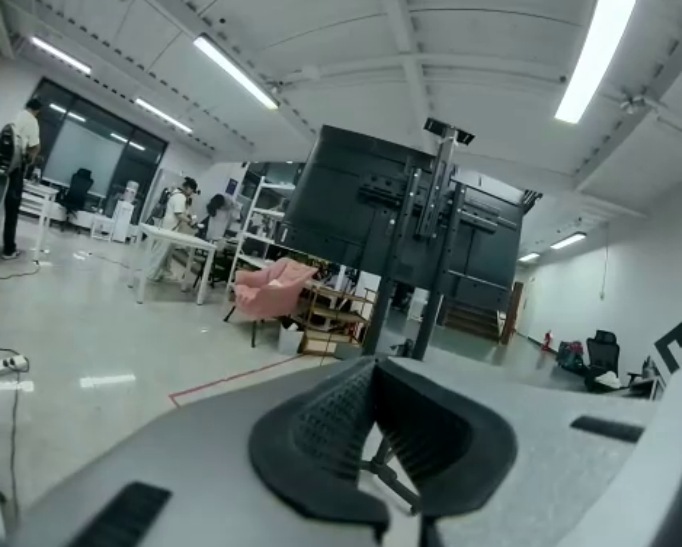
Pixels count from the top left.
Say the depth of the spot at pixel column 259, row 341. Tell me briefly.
Looks like 2.23 metres.
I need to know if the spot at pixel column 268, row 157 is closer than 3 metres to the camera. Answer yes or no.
No.
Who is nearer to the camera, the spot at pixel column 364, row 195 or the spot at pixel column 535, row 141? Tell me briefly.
The spot at pixel column 364, row 195 is nearer.
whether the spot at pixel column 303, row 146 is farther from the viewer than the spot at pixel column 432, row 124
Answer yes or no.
Yes.
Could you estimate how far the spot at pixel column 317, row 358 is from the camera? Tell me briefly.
Its depth is about 2.22 metres.
